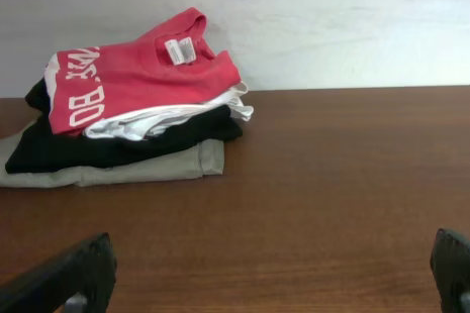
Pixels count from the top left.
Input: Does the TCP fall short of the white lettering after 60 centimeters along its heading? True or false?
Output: False
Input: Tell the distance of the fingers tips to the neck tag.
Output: 40.1 centimeters
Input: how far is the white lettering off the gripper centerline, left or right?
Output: Left: 21.9 centimeters
